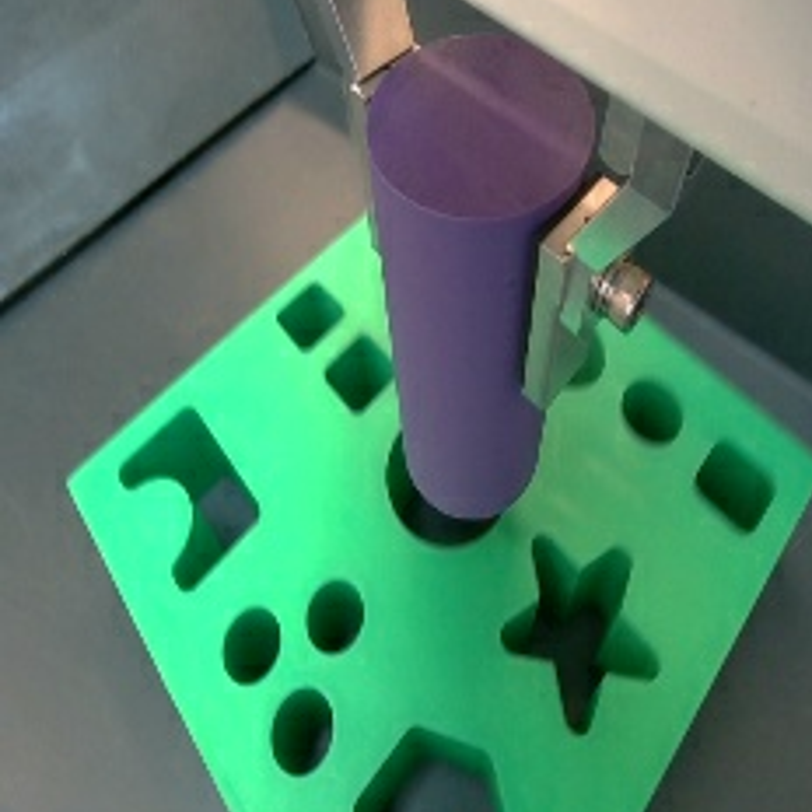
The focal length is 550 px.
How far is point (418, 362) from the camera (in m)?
0.142
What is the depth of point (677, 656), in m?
0.192
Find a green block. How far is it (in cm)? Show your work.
Pixel: (313, 649)
Opposite edges: (139, 421), (691, 717)
Size in the image = sqrt((691 - 139)^2 + (717 - 421)^2) = 626 px
Actual size: about 23.9 cm
Distance from the camera = focal length * actual size / size in the image = 550 * 23.9 / 626 = 21.0 cm
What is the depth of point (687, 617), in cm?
19.7
